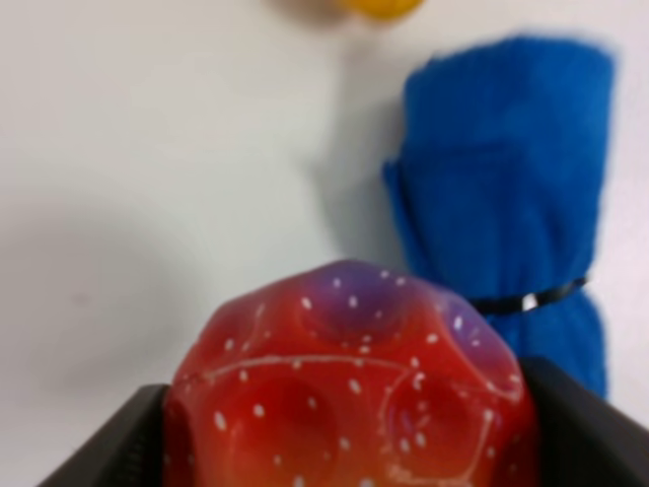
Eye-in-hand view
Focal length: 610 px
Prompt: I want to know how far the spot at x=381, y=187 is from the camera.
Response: Judging by eye, the spot at x=381, y=187 is 8.4 inches from the camera.

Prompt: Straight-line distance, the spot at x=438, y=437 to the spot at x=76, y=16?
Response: The segment joining the spot at x=438, y=437 and the spot at x=76, y=16 has a length of 6.6 inches.

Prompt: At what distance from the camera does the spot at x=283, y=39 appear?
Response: The distance between the lens and the spot at x=283, y=39 is 7.9 inches.

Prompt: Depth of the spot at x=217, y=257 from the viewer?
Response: The distance from the camera to the spot at x=217, y=257 is 8.1 inches.

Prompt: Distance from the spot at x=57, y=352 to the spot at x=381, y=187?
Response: The estimated distance from the spot at x=57, y=352 to the spot at x=381, y=187 is 4.7 inches.

